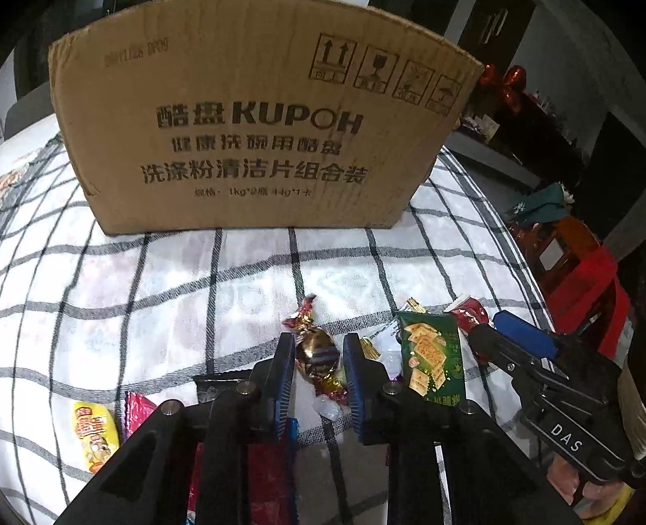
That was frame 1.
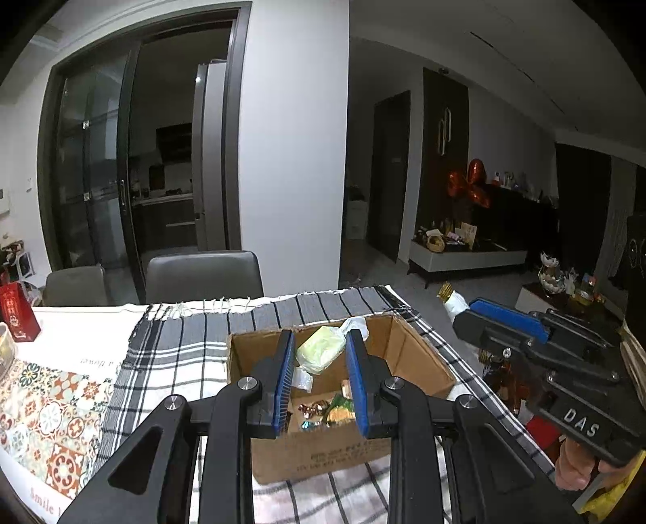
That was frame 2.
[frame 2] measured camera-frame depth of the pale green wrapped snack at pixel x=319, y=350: 13.5 centimetres
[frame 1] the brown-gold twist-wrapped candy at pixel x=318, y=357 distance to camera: 12.0 centimetres
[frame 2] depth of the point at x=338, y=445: 20.1 centimetres
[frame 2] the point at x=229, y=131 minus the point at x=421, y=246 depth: -121.1 centimetres
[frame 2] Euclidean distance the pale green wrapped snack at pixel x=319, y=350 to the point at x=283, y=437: 10.2 centimetres
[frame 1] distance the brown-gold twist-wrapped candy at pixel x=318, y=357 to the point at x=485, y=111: 279.9 centimetres
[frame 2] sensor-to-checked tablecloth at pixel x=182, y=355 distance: 43.4 centimetres
